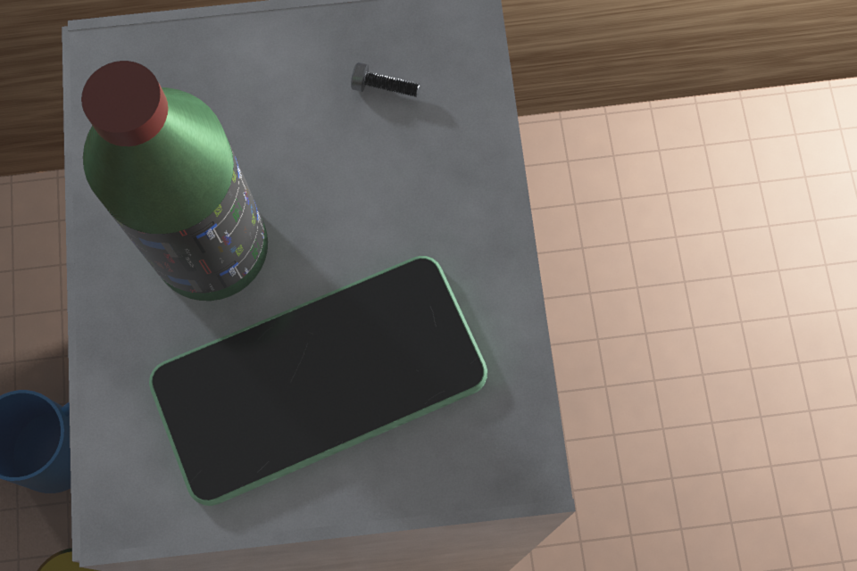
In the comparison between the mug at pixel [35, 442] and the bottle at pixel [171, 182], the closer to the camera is the bottle.
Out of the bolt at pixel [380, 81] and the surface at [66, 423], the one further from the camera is the surface at [66, 423].
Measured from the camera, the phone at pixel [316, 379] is 576 mm away.
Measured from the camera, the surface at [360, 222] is 609 mm away.
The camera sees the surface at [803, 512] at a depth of 1144 mm.
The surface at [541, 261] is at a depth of 1222 mm.
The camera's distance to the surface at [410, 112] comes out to 626 mm.
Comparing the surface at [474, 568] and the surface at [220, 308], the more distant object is the surface at [474, 568].
